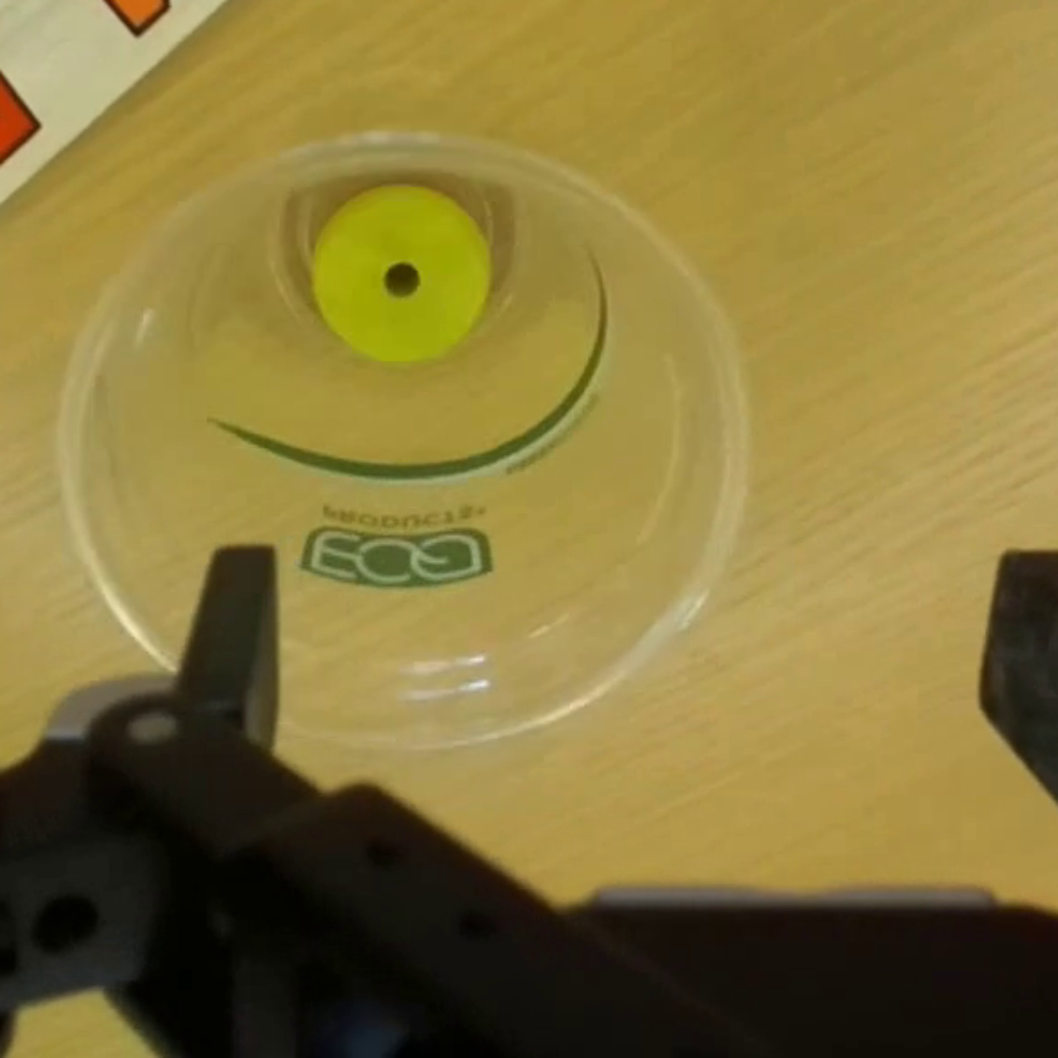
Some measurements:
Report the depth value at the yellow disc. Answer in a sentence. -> From the lens, the yellow disc is about 11.0 inches away.
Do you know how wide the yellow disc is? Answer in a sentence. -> Width-wise, the yellow disc comes in at 1.4 inches.
